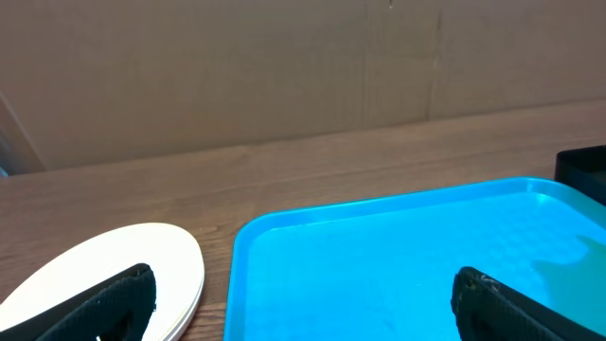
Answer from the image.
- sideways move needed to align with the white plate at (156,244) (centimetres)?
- Left by 16.3 centimetres
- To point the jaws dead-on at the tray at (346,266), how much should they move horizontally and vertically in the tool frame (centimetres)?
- Right by 4.3 centimetres, then down by 15.4 centimetres
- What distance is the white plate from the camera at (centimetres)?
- 33.7 centimetres
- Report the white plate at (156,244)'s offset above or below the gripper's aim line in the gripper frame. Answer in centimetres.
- Down by 14.9 centimetres
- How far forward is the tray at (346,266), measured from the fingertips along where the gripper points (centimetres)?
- 16.9 centimetres
